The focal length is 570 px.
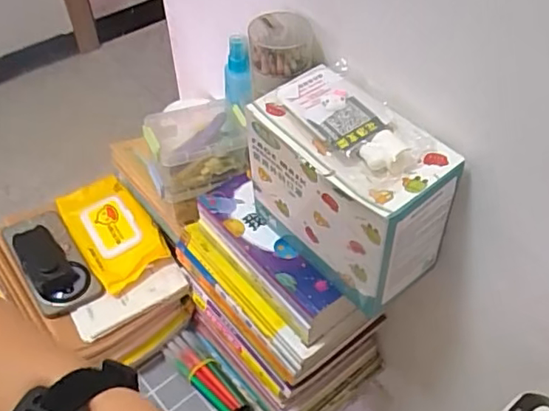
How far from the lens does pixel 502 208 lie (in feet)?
1.60

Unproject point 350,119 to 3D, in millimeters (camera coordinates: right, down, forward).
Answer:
(66, -75, 497)

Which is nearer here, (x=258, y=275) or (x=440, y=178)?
(x=440, y=178)

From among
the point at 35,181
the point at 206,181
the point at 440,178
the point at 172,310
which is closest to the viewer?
the point at 440,178

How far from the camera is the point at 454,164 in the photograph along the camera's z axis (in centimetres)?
47.6

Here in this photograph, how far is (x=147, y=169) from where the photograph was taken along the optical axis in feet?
2.67

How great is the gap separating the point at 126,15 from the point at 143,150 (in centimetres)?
154.3

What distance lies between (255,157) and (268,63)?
0.306 feet

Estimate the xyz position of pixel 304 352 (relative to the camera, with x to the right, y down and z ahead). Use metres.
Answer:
(0.033, 0.158, 0.612)

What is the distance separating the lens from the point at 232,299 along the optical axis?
688 mm

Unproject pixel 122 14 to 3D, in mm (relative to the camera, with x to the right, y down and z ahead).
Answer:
(-567, -717, 2214)

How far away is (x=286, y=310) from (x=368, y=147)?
0.22 m

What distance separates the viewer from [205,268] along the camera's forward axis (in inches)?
27.67

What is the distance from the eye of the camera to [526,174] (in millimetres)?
443

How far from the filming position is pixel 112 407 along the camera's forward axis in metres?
0.25

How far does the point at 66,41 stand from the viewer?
7.753 ft

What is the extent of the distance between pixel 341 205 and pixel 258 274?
0.18 meters

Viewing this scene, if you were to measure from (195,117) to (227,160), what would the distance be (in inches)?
2.99

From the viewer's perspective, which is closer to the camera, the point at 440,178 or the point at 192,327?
the point at 440,178

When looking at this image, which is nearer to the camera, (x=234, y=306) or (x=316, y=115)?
(x=316, y=115)

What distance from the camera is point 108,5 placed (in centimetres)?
224.6

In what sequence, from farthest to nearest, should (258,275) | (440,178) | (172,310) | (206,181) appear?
(172,310) > (206,181) > (258,275) > (440,178)

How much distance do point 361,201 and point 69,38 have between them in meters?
2.18
